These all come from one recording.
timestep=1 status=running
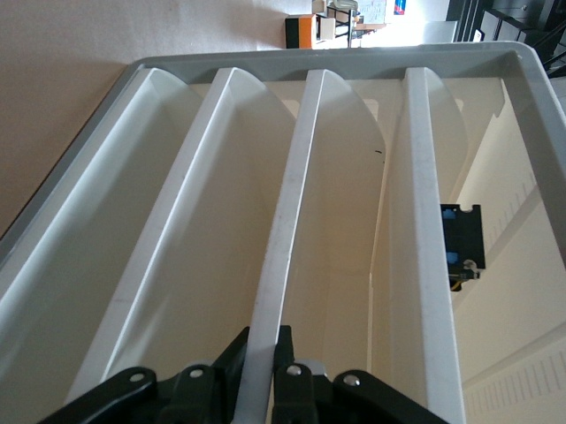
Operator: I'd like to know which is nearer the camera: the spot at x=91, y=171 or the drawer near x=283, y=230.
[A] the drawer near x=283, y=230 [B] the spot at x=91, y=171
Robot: A
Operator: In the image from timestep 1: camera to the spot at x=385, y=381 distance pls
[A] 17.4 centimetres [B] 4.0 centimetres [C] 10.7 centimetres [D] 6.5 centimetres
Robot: A
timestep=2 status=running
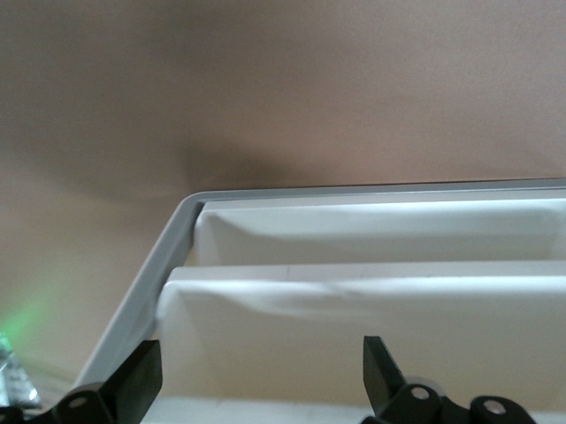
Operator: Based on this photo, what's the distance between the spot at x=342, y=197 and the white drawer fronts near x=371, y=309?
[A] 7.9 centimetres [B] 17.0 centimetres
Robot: A
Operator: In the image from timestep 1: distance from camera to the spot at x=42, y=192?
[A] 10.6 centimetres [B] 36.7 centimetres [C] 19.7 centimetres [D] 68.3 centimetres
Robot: C
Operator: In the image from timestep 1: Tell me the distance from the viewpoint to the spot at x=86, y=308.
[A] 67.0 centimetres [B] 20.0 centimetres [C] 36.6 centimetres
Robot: B
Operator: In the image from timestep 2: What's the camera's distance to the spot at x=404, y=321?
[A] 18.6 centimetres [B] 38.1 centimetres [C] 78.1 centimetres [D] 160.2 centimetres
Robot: A
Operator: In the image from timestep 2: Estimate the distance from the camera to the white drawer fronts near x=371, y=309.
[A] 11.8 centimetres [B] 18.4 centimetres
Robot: B
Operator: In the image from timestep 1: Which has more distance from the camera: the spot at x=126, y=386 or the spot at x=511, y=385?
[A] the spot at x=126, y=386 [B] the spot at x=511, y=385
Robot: B
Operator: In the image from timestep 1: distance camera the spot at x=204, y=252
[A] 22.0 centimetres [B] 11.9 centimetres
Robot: A
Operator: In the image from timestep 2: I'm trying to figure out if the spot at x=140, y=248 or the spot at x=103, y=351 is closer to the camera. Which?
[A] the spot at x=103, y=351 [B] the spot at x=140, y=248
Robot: A
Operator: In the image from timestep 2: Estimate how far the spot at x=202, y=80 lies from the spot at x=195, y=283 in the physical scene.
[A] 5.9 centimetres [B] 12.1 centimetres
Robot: B
